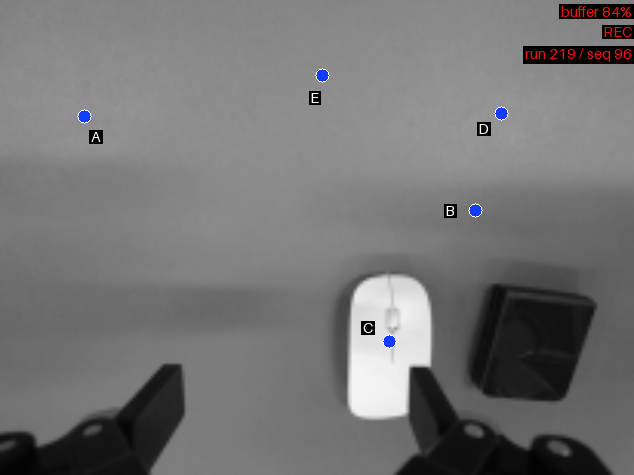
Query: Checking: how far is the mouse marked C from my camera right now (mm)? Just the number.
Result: 258
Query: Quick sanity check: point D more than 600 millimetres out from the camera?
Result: nope
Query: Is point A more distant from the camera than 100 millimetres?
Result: yep
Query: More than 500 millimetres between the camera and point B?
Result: nope
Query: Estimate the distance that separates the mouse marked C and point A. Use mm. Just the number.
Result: 240
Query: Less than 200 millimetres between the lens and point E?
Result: nope
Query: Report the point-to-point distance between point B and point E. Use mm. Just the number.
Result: 137
